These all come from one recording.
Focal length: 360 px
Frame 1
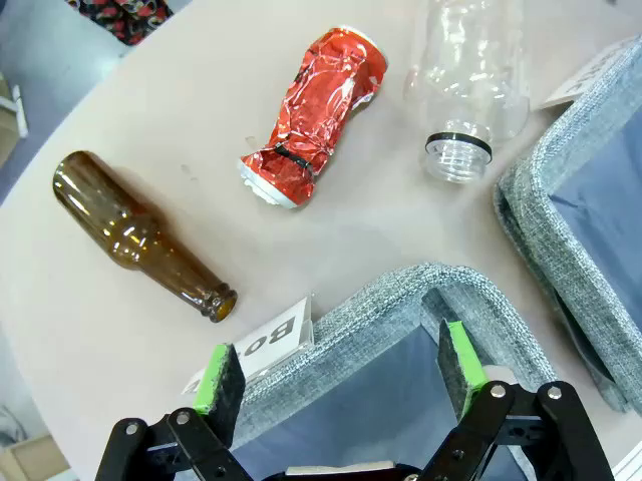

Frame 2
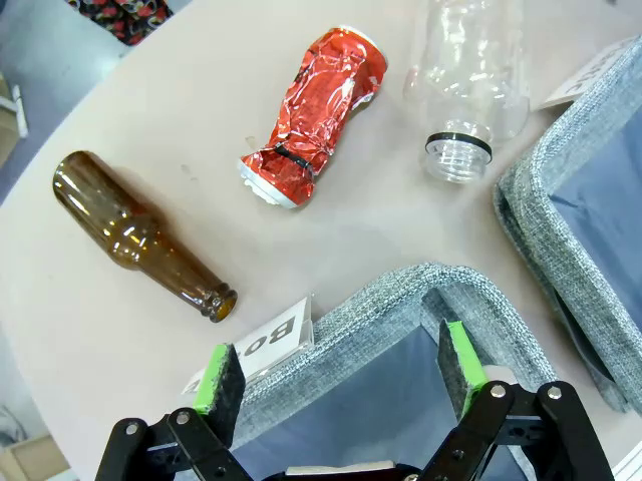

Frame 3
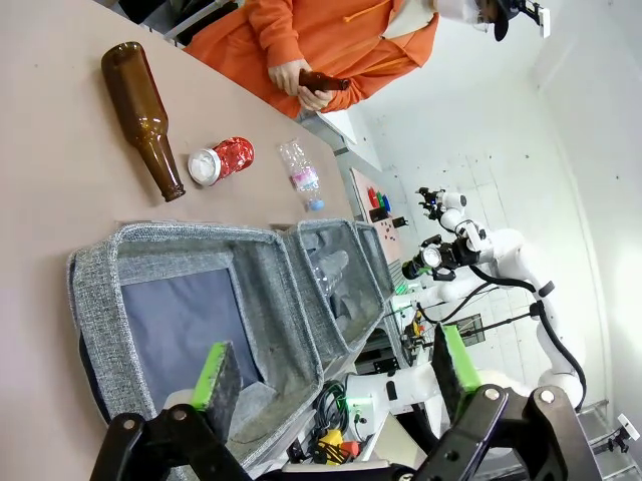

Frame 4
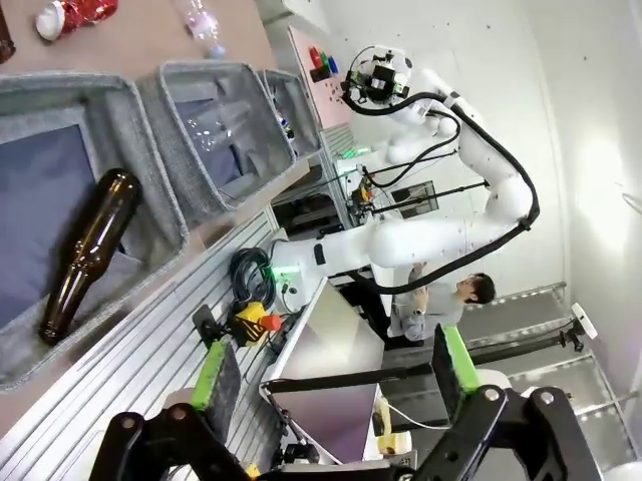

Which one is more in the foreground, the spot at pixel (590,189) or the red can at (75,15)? The closer one is the red can at (75,15).
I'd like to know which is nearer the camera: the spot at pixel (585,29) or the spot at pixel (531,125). Looks like the spot at pixel (585,29).
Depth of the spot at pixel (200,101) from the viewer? Its depth is about 59 centimeters.
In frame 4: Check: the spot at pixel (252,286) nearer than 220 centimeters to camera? Yes.
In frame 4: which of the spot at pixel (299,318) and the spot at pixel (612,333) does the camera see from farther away The spot at pixel (612,333), I'd say.
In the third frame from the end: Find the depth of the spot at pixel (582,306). Maybe 16 centimeters.
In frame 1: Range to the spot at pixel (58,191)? Around 24 centimeters.
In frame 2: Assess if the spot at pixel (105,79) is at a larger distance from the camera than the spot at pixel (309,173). Yes.
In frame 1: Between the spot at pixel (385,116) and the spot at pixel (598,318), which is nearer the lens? The spot at pixel (598,318) is in front.
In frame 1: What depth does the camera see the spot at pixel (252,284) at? Depth: 26 centimeters.
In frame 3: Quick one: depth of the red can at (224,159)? Its depth is about 48 centimeters.
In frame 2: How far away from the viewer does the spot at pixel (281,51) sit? That's 27 centimeters.
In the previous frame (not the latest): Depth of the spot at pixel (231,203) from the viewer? 54 centimeters or so.
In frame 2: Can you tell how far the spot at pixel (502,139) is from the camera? Roughly 24 centimeters.
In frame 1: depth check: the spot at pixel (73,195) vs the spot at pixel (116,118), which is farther It would be the spot at pixel (116,118).
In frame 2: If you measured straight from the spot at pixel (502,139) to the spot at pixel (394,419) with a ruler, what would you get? It's about 22 centimeters.
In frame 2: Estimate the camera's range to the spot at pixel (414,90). 25 centimeters, roughly.
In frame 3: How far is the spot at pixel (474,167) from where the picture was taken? The depth is 337 centimeters.
